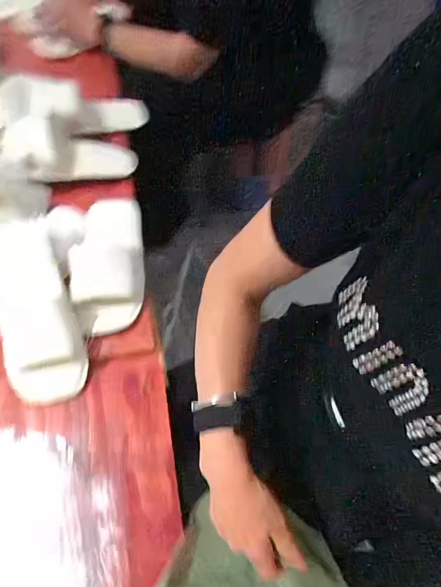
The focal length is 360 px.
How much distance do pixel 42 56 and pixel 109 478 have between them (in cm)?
89.0

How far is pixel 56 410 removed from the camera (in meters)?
0.458

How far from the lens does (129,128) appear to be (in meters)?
0.766

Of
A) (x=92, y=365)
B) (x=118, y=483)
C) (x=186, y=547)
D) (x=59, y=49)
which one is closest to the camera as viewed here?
(x=186, y=547)

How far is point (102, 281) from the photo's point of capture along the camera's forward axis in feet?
1.754

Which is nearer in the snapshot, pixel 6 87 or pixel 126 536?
pixel 126 536

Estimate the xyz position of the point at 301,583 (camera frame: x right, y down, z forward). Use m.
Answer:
(0.086, 0.308, 0.336)

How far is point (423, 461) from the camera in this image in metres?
0.226

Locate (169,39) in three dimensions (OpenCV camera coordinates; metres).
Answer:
(-0.110, -0.480, 0.814)

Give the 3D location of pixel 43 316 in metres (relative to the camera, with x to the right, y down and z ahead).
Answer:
(-0.262, 0.038, 0.508)

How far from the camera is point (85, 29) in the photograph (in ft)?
2.701

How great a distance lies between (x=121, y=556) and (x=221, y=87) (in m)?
0.941

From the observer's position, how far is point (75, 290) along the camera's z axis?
0.517 m

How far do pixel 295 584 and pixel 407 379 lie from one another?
0.271 m

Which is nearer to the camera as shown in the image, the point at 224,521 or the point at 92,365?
the point at 224,521

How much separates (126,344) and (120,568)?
0.296 m

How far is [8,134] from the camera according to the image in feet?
2.130

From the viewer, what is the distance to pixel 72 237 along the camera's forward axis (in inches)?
22.23

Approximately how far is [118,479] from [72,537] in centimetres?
8.8

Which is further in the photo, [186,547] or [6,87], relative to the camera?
[6,87]

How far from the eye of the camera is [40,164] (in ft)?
2.084

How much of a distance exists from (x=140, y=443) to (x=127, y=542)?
12.1 cm

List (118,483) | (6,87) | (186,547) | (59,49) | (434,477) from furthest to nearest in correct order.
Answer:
1. (59,49)
2. (6,87)
3. (118,483)
4. (186,547)
5. (434,477)
